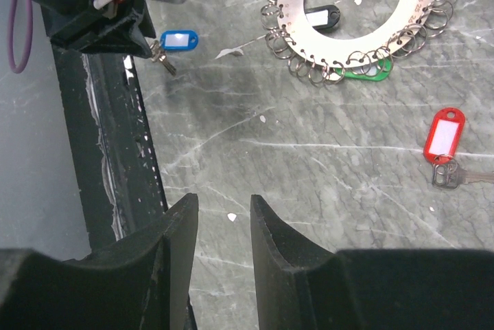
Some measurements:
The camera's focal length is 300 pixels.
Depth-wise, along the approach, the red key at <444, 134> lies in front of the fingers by 10 centimeters.
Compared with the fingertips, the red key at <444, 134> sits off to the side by 18 centimeters to the right.
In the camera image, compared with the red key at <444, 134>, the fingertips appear lower.
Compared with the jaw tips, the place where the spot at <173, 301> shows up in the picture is lower.
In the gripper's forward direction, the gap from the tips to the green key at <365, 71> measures 16 centimeters.
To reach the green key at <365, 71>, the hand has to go right.
